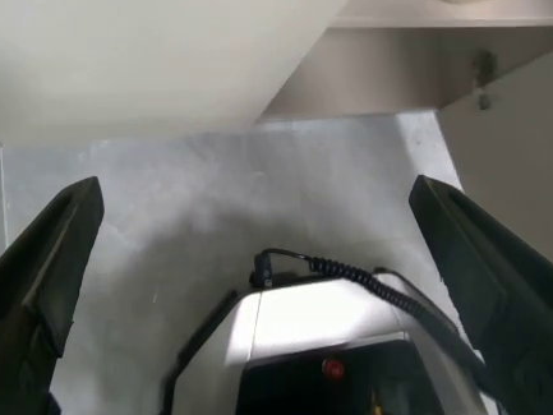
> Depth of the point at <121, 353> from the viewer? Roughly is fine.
That's 74 centimetres.
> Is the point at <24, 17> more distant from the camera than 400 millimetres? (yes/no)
no
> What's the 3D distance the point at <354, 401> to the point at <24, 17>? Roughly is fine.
Approximately 59 centimetres.
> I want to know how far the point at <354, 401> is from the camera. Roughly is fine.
Its depth is about 60 centimetres.
